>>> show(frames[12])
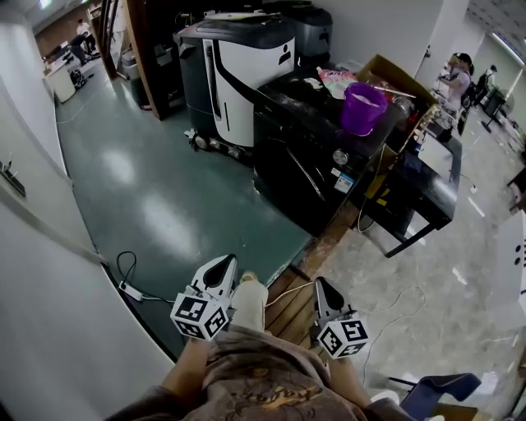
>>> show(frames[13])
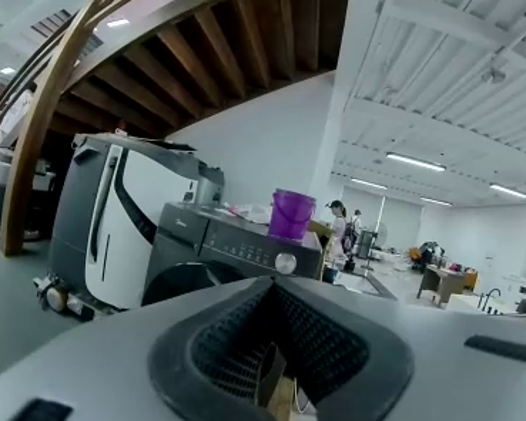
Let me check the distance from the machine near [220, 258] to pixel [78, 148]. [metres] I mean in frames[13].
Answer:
Around 0.96 meters.
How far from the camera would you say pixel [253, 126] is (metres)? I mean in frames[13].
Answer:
Around 2.04 meters.
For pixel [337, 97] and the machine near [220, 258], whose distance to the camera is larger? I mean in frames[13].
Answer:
Pixel [337, 97].
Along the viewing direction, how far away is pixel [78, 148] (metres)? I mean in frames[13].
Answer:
Around 0.90 meters.
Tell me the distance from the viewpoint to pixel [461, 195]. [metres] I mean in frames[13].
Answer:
Around 4.18 meters.
